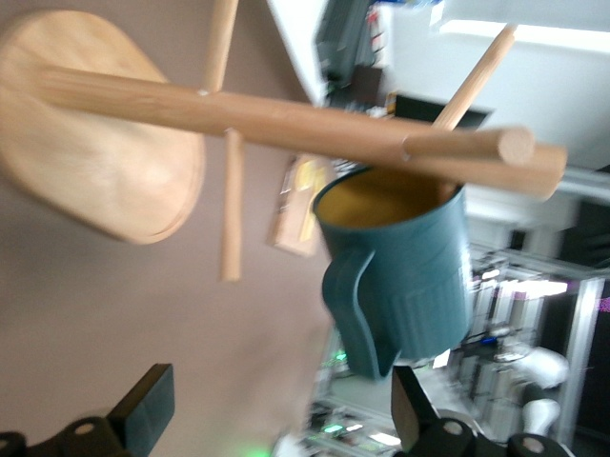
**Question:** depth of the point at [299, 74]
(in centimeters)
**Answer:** ~65.9 cm

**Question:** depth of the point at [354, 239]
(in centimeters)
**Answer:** ~17.8 cm

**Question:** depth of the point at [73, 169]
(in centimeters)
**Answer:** ~25.3 cm

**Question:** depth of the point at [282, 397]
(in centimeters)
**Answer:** ~123.3 cm

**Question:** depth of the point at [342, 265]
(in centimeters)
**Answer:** ~17.6 cm

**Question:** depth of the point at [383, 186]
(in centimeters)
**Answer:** ~20.4 cm

